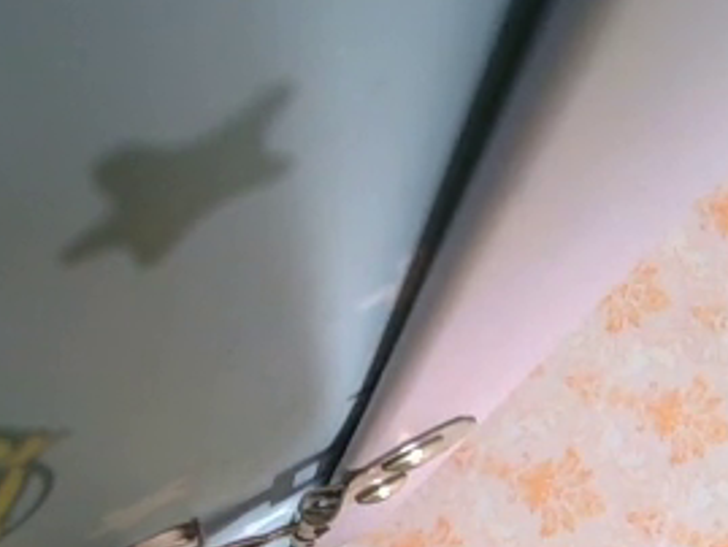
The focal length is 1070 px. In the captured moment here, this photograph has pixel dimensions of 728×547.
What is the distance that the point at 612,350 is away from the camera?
73.5 cm

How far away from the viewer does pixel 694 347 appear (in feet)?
2.427

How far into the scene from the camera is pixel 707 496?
0.714 m

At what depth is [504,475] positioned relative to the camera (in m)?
0.706

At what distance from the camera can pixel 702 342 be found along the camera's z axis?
74.1 cm

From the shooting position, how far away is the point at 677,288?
750mm
